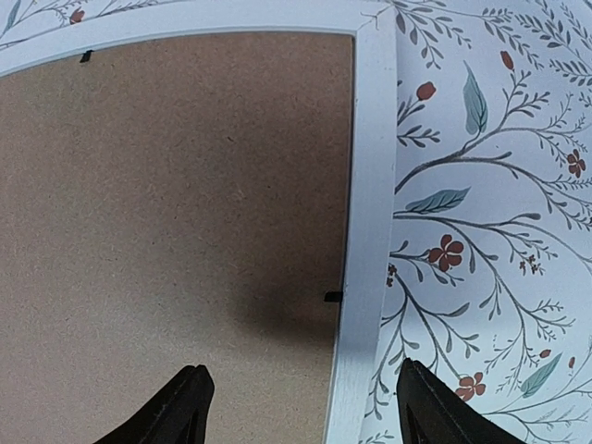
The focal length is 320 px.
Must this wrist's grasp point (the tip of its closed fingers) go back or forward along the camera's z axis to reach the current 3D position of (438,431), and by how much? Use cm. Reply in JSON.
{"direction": "back", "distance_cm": 3.0}

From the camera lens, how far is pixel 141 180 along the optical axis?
0.374 ft

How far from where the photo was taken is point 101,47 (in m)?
0.11

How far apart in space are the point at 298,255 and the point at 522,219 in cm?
10.4

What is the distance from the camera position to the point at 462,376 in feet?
0.42

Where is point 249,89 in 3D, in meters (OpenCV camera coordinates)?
(-0.018, -0.048, 0.109)

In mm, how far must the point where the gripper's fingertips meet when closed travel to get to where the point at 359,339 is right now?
34

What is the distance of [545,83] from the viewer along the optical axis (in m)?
0.11

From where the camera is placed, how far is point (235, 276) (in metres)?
0.12

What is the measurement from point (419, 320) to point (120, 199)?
136mm

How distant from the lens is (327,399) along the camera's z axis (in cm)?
11.8

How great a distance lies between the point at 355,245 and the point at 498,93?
9.5 cm

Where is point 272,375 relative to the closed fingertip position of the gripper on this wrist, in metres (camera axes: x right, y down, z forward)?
(-0.012, 0.012, 0.026)

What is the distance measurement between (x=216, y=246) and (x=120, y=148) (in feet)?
0.19

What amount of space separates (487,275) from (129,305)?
0.16 meters

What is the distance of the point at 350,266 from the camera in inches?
4.57

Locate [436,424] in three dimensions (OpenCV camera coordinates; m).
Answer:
(0.036, 0.053, 0.066)

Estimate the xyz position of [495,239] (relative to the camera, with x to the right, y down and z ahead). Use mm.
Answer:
(87, 8, 121)

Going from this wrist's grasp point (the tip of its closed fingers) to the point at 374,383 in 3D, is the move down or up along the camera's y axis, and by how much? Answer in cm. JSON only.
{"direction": "down", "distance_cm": 2.2}

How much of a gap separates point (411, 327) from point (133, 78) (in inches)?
6.26

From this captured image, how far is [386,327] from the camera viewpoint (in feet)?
0.41

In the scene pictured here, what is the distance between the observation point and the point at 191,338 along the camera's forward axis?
119 millimetres
